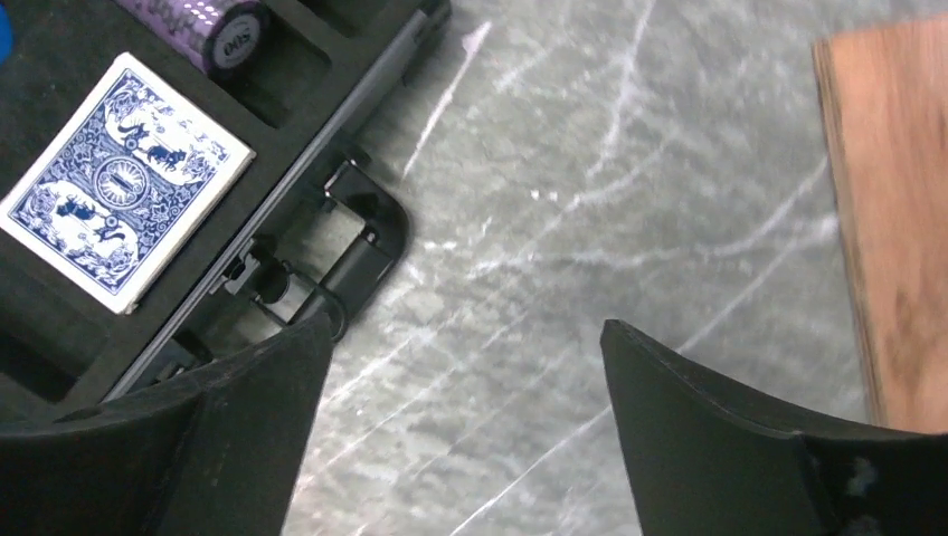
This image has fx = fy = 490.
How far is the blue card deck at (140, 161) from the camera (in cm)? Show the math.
Real size ≈ 9.0 cm
Edge pixels: (56, 268), (189, 101)
Apparent size = √((189 − 56)² + (268 − 101)²) = 213 px
Distance = focal length × real size / apparent size = 490 × 9.0 / 213 = 20.7 cm
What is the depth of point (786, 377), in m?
0.289
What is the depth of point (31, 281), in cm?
22.9
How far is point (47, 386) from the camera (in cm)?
22.0
